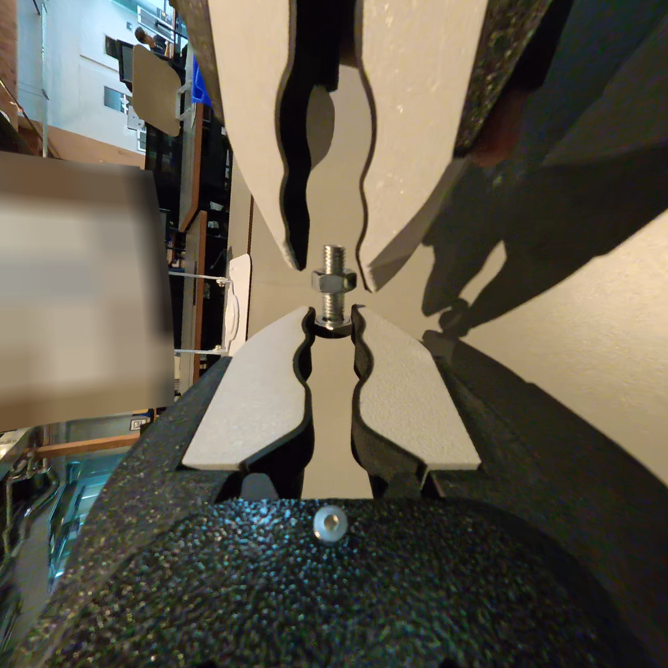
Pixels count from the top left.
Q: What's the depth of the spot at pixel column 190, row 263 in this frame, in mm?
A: Around 1846 millimeters
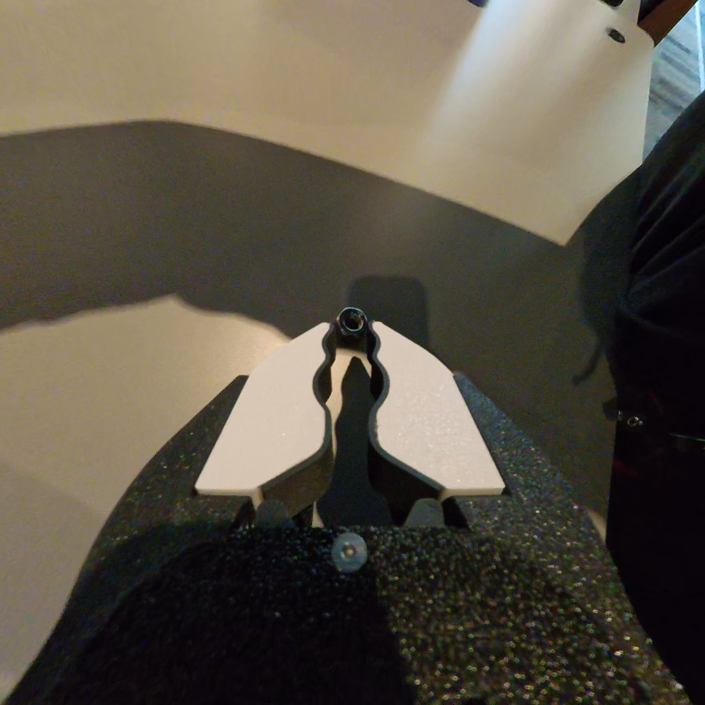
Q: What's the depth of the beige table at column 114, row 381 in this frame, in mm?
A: Around 133 millimeters
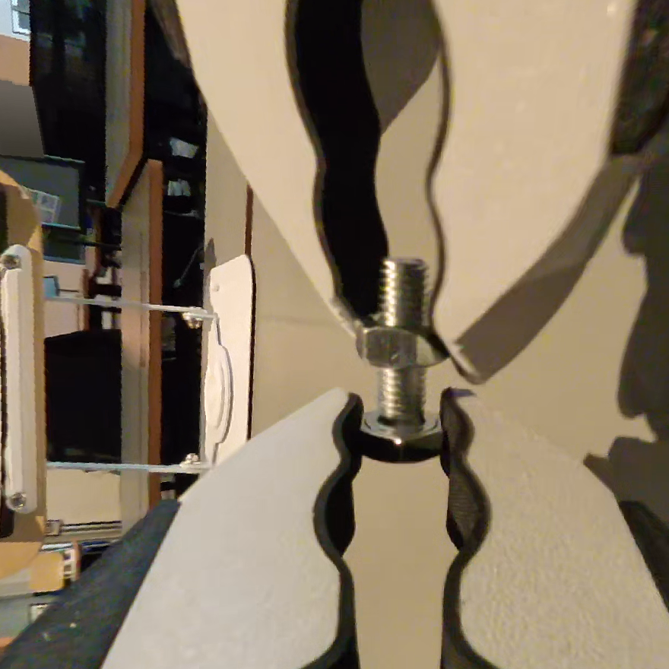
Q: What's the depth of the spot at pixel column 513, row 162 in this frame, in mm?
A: Around 80 millimeters
